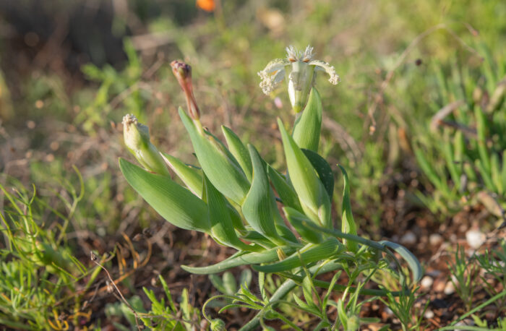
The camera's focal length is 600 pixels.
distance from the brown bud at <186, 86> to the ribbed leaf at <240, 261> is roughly 0.098 m
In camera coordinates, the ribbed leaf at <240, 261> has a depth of 0.328 m.
